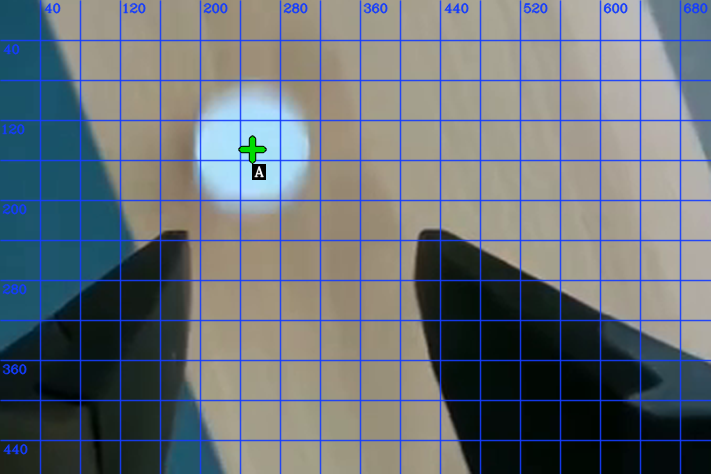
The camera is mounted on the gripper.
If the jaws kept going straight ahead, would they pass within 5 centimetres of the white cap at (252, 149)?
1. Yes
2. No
1. Yes
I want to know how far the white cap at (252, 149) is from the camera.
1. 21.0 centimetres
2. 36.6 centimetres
1. 21.0 centimetres
